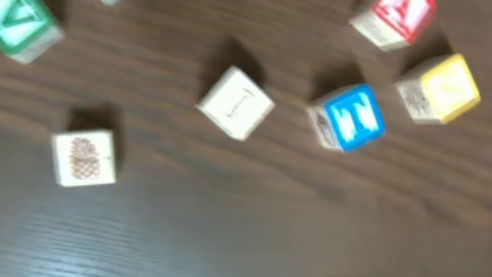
1. Wiping the photo from its right edge toward its left edge, which gets reached sooner, the pineapple block near (82, 148) or the yellow block near (451, 92)?
the yellow block
2. If the yellow block near (451, 92) started tipping sideways toward the pineapple block near (82, 148), which side of the yellow block near (451, 92), right or left as the camera sees it, would need a brace?
left
3. Scanning the photo bottom row first and moving up, which gets encountered later, the pineapple block near (82, 148) or the yellow block near (451, 92)?
the yellow block
